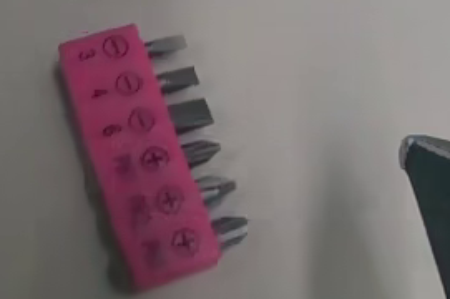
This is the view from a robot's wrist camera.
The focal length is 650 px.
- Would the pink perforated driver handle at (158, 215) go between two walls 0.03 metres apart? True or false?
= True
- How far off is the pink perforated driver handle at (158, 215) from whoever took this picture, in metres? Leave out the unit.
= 0.11
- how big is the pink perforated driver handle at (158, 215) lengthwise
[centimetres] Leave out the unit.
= 4
